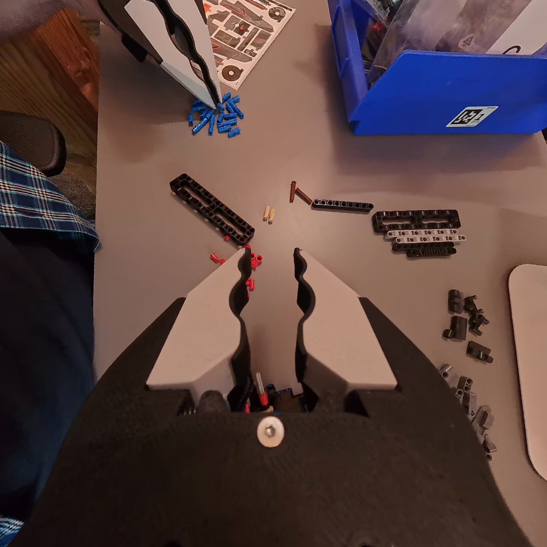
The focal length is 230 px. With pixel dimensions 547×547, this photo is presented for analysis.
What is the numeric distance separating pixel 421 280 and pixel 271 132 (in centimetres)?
25.2

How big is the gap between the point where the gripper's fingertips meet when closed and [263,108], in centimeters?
23.7

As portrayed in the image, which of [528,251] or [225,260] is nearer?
[225,260]

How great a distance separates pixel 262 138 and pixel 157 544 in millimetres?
322

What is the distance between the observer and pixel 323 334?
0.255 feet

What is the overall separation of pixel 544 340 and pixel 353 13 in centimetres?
45.0

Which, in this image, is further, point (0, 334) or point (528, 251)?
point (528, 251)

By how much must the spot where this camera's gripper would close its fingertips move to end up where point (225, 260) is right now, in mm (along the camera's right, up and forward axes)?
(-52, -1, 96)

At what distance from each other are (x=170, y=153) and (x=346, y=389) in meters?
0.301

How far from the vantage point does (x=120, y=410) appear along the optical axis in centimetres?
5.6

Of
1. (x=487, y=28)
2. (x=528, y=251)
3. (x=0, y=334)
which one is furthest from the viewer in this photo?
(x=528, y=251)

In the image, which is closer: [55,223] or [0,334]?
[0,334]

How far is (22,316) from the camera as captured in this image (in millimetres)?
176

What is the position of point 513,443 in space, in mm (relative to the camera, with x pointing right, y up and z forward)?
(246, -174, 236)

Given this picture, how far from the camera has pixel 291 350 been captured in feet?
0.773

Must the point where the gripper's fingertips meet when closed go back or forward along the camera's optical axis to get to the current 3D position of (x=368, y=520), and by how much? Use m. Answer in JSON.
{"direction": "back", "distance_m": 0.114}

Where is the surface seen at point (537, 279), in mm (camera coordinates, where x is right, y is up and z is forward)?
(312, -8, 271)

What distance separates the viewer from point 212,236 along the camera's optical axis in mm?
252

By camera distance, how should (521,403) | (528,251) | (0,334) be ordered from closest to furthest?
1. (0,334)
2. (521,403)
3. (528,251)

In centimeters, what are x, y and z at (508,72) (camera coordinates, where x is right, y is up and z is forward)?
(22.1, 18.9, 21.6)

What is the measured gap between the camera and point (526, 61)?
205 millimetres

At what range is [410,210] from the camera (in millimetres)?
270

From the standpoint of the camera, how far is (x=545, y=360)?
25.2 cm

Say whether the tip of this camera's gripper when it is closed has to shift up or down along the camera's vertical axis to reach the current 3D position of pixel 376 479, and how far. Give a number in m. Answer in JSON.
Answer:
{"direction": "down", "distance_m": 0.053}

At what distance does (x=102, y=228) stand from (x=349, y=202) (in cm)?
27.1

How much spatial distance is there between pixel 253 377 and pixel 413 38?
1.316 ft

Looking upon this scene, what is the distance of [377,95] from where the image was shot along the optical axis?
0.756 feet
